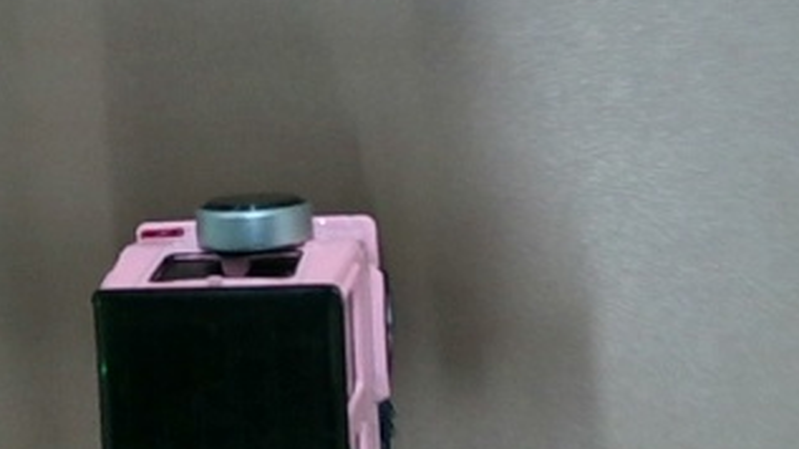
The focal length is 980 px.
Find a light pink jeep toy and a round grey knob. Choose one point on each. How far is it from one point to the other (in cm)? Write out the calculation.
Light pink jeep toy: at (240, 316), depth ≈ 15.4 cm
Round grey knob: at (245, 223), depth ≈ 17.1 cm
Offset across the image ≈ 1.3 cm
Depth offset = 17.1 - 15.4 = 1.7 cm
Straight-line distance = sqrt(offset across the image^2 + depth offset^2) = sqrt(1.3^2 + 1.7^2) = 2.1 cm
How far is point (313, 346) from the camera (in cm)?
15.3
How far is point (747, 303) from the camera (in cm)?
19.7
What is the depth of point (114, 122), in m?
0.21
